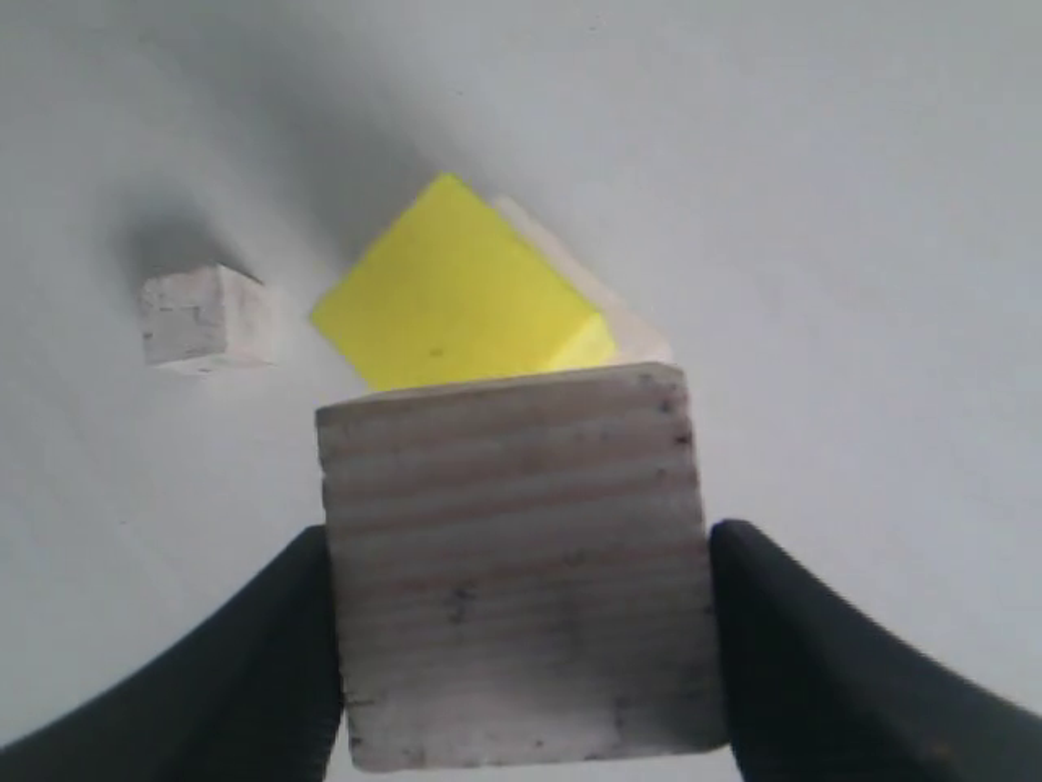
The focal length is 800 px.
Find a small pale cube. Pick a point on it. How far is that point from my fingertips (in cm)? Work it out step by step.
Where the fingertips would meet: pixel (530, 585), depth ≈ 12.0 cm
Small pale cube: pixel (207, 316), depth ≈ 35.2 cm
Forward = object depth − fingertip depth = 35.2 − 12.0 = 23.2 cm
Right of the fingertips ≈ -13.8 cm
Down from the fingertips ≈ -5.2 cm
Total distance = √(forward² + right² + down²) = √(23.2² + (-13.8)² + (-5.2)²) = 27.5 cm
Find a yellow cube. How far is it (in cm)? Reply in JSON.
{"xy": [450, 300], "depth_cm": 22.3}
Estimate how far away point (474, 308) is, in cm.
22.1
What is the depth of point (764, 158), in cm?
35.5
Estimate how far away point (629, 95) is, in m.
0.372
